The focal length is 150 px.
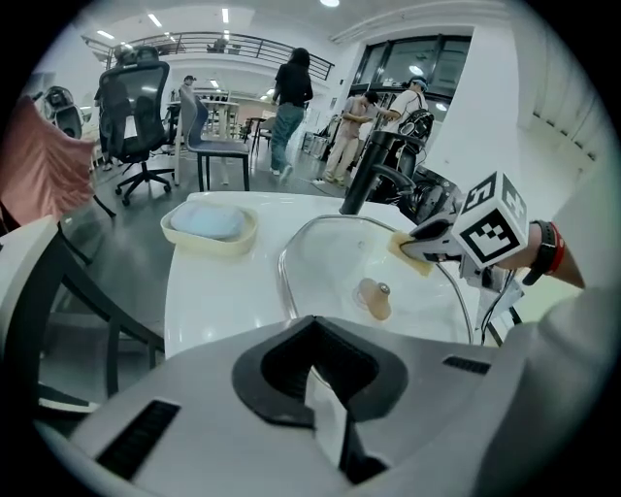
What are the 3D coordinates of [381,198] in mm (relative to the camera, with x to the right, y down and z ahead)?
(848, -597, 1607)

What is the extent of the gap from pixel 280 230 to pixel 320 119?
5.37m

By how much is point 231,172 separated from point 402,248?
185.5 cm

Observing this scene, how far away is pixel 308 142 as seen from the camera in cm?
390.6

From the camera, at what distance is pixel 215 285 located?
0.12 metres

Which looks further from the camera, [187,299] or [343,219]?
[343,219]

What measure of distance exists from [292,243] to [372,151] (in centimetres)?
21.5

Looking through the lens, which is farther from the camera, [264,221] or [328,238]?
[328,238]

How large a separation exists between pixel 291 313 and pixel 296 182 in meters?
1.95

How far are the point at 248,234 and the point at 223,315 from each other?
8.7 cm

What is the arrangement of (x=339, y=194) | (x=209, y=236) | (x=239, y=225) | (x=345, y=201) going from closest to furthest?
(x=209, y=236)
(x=239, y=225)
(x=345, y=201)
(x=339, y=194)

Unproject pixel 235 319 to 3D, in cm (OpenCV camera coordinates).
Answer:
(-6.1, 5.8, 10.3)

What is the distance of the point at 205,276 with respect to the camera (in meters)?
0.12

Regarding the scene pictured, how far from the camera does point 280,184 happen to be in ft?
5.38

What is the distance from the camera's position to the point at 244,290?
12.3 centimetres

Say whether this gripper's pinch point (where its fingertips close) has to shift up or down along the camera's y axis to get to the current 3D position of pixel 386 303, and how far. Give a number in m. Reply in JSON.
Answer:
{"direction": "down", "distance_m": 0.030}

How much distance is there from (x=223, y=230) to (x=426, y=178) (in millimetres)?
2193

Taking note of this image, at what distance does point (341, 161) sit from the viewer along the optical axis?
6.937 feet

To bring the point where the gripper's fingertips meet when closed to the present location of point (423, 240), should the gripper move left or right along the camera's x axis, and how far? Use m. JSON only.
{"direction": "right", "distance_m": 0.173}

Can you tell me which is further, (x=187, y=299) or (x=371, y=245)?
(x=371, y=245)

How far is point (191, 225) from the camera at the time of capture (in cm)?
12.7

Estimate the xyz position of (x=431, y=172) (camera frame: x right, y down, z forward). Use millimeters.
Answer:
(1491, -943, 1390)

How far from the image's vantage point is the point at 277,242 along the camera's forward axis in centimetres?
18.1

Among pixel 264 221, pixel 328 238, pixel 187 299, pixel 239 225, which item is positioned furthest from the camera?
pixel 328 238

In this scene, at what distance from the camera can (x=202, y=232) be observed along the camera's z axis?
127 mm

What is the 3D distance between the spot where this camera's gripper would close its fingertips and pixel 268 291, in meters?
0.05

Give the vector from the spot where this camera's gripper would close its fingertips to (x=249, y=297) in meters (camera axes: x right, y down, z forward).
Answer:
(-0.062, -0.010, 0.010)
